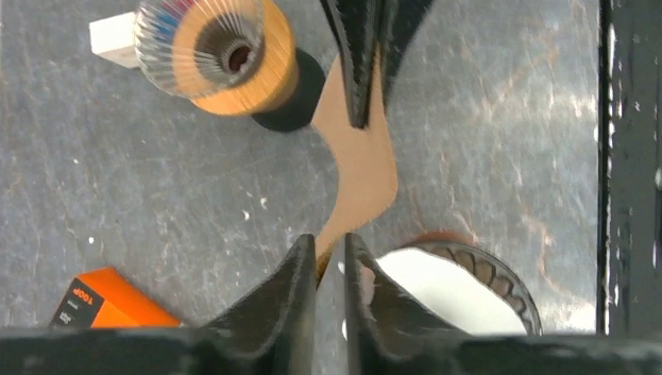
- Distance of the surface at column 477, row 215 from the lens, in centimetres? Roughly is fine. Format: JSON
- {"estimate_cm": 45}
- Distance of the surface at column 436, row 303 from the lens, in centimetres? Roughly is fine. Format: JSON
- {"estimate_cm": 23}
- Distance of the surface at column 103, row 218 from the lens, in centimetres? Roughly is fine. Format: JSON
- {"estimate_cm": 55}
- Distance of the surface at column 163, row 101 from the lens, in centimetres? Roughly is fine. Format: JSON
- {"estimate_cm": 53}
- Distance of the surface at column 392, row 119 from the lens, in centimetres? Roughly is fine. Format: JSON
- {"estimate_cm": 47}
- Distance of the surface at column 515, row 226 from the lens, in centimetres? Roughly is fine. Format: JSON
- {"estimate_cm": 44}
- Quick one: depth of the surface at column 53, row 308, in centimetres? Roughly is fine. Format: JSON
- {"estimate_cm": 56}
